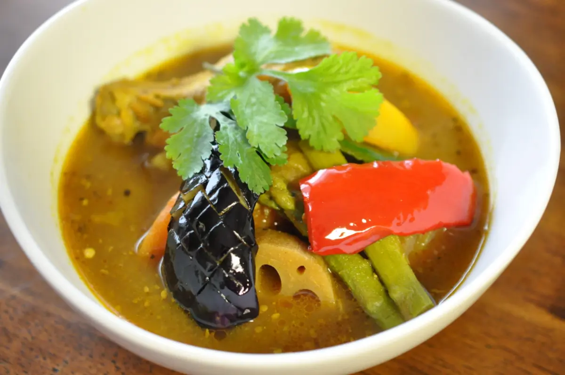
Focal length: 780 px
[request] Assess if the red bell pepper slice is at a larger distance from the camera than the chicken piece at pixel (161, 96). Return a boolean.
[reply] false
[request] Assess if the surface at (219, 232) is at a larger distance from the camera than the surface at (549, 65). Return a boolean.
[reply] false
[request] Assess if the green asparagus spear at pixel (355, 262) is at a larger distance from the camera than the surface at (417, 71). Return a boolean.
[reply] false
